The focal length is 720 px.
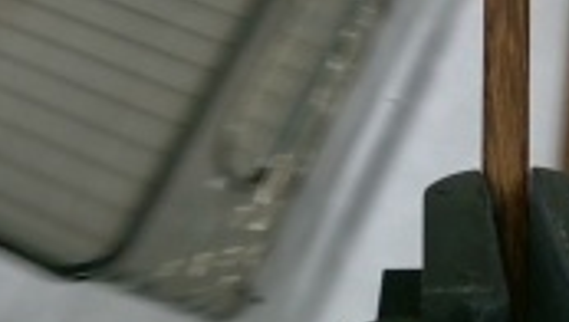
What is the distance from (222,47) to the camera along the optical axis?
9.61 inches

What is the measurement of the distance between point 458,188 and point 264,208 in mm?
103

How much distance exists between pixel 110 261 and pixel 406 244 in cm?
9.3

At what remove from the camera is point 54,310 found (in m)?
0.23

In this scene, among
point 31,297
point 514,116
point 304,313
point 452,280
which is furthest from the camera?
point 31,297

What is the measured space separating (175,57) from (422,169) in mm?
90

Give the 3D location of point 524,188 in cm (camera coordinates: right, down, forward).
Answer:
(3.5, 0.4, 9.9)

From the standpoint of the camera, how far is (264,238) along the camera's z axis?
0.683 ft

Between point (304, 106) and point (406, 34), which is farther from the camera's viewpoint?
point (406, 34)

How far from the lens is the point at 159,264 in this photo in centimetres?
16.0

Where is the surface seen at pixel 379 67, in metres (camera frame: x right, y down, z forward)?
(0.031, -0.030, 0.229)

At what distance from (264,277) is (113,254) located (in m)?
0.08

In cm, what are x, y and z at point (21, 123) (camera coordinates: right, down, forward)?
(-8.1, -1.2, 25.1)

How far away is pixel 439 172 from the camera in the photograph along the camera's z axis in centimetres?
21.3

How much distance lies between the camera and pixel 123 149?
23.9cm

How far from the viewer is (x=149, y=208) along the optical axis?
0.15 m

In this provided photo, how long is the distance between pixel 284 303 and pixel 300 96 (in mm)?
61

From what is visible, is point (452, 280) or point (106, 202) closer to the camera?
point (452, 280)

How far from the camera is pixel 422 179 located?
214 millimetres

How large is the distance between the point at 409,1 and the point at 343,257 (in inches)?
3.47

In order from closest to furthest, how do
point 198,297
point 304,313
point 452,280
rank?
point 452,280 < point 198,297 < point 304,313

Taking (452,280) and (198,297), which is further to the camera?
(198,297)

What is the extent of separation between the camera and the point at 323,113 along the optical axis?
0.698 feet
